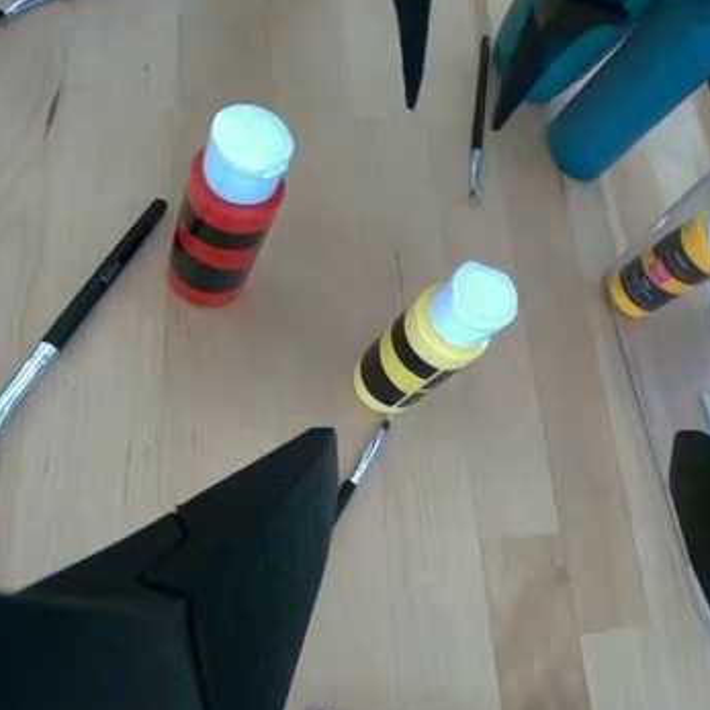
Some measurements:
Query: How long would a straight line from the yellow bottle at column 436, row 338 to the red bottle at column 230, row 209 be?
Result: ~8.7 centimeters
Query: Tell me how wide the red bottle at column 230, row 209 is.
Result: ~3.3 centimeters
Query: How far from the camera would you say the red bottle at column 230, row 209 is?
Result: ~23.3 centimeters
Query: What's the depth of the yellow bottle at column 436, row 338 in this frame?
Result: ~25.2 centimeters
